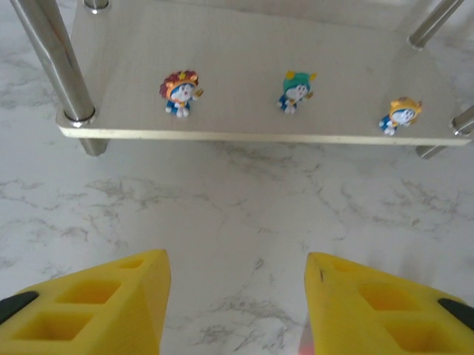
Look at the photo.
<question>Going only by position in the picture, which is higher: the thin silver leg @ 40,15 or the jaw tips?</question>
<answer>the thin silver leg @ 40,15</answer>
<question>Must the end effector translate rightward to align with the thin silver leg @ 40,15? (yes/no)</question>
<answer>no</answer>
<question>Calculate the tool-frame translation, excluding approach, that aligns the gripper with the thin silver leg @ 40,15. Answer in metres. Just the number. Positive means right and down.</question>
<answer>(-0.125, -0.072)</answer>
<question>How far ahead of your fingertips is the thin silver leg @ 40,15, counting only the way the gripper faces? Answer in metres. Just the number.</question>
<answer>0.134</answer>
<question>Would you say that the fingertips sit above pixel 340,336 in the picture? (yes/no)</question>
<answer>yes</answer>
